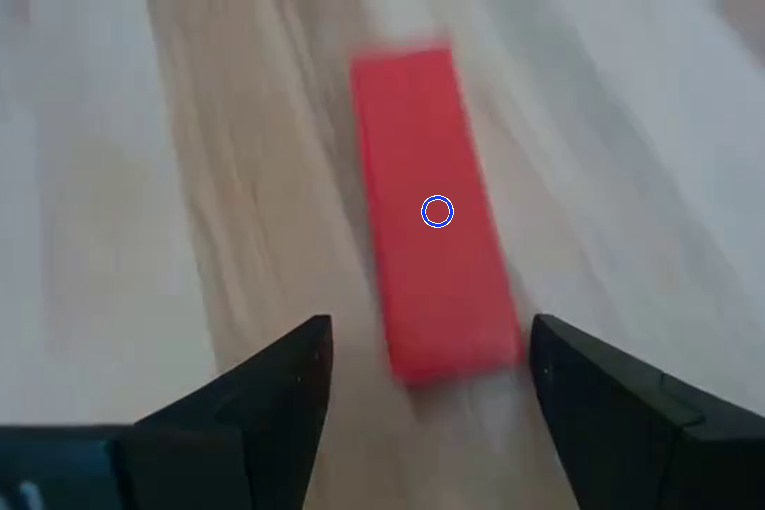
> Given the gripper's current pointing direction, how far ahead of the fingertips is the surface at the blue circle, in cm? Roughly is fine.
About 2 centimeters along the axis.
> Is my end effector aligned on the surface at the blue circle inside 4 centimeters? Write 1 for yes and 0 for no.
1
